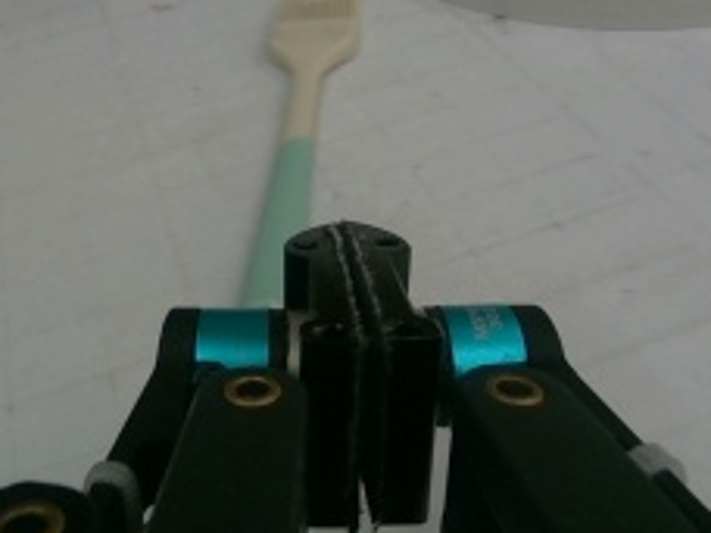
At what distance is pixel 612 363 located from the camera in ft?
0.505

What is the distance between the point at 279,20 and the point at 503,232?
13.6cm

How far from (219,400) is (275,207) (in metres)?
0.128

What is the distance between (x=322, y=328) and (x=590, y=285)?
0.359ft

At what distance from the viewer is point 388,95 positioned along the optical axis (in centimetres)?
22.6

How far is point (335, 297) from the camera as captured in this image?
0.083 m

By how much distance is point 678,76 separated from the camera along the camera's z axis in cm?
22.5

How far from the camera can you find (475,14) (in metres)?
0.259

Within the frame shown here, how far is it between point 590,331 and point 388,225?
2.23 inches

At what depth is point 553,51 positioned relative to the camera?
0.239 m

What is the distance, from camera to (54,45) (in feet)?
0.860

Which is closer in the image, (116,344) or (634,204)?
(116,344)

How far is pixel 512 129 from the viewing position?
8.30 inches

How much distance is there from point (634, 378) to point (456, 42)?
14.3 cm

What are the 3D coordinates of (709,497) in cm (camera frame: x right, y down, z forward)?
(6.4, 4.2, 13.4)

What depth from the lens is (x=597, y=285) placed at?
169 mm

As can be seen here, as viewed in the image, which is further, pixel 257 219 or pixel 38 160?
pixel 38 160

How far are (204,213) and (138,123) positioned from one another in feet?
0.181

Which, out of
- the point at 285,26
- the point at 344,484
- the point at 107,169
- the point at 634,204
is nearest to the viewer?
the point at 344,484

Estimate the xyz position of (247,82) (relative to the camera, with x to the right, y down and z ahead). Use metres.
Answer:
(-0.038, -0.065, 0.235)

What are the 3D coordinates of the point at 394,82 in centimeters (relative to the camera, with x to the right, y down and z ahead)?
(1.2, -6.2, 23.0)

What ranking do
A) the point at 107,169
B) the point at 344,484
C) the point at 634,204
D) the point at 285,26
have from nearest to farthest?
the point at 344,484 → the point at 634,204 → the point at 107,169 → the point at 285,26

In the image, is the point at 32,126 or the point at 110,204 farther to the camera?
the point at 32,126
